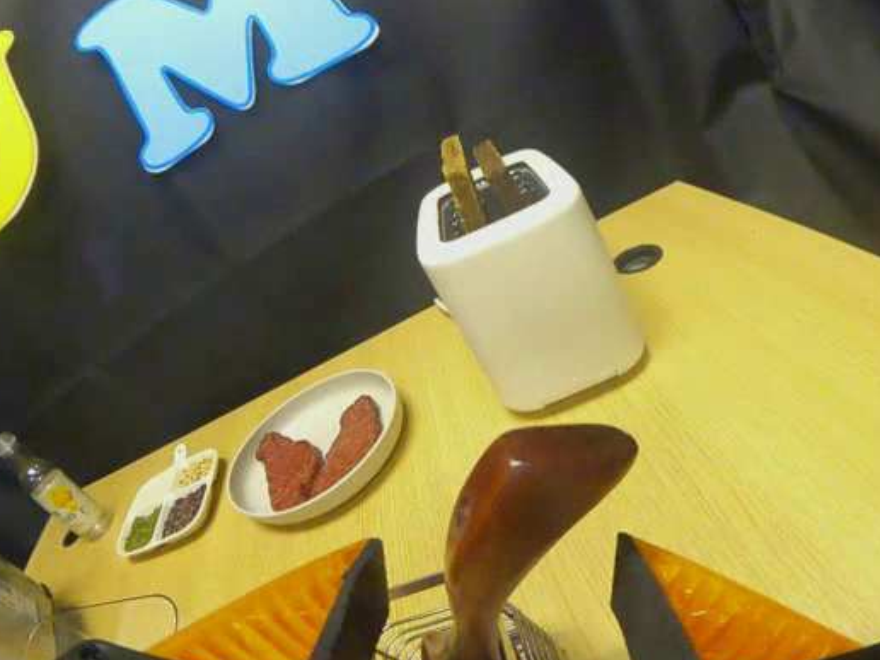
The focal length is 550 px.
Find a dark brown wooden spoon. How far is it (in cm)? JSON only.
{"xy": [503, 546], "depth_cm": 10.6}
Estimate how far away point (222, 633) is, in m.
0.086
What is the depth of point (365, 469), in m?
0.409
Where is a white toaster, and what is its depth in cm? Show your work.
Location: (531, 282)
Edges: (451, 315), (606, 245)
Size in the image = √((606 − 451)² + (315 − 245)²) = 170 px
Real size ≈ 11.1 cm
Depth = focal length × real size / size in the image = 550 × 11.1 / 170 = 35.9 cm
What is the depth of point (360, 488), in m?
0.409
